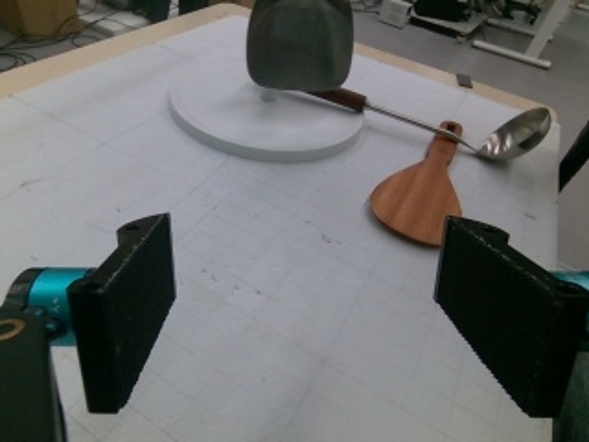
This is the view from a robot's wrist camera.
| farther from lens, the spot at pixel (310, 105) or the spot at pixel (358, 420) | spot at pixel (310, 105) |
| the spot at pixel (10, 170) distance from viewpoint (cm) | 30 |
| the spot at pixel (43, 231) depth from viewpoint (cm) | 26 |
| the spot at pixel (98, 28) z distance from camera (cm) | 198 |
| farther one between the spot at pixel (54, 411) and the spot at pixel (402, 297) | spot at pixel (402, 297) |
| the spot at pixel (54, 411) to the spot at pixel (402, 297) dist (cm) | 25 |
